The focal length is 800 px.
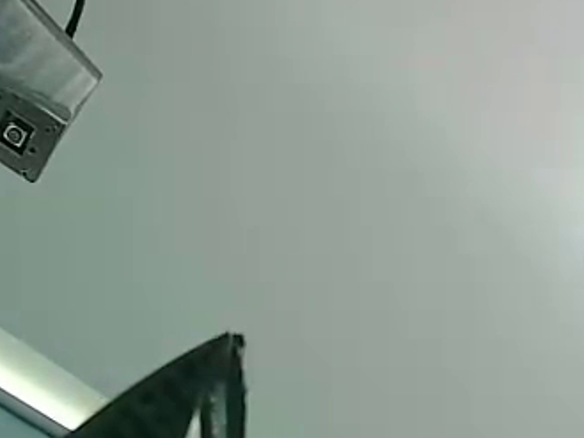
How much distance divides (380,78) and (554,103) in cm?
19.7

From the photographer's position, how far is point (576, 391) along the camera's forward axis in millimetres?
921

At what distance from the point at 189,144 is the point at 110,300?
7.78 inches

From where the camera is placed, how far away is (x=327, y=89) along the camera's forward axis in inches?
35.22

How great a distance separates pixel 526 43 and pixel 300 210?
31.2cm

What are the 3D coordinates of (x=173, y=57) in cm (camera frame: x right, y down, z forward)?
(-13.2, -17.9, 89.0)

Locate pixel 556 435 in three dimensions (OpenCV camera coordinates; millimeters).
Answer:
(305, 250, 925)

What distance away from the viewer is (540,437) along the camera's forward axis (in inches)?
36.40

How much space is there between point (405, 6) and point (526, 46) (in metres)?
0.142

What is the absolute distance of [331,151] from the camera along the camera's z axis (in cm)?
89.9

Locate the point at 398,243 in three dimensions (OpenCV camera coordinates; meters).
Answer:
(0.121, 0.028, 0.907)

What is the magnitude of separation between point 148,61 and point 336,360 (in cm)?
39.9

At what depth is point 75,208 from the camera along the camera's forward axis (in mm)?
899

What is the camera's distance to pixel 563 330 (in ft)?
3.006

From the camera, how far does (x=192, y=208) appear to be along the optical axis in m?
0.900

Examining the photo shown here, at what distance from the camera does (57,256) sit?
0.902 meters

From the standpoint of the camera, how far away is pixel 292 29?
891mm

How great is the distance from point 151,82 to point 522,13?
41.9 centimetres
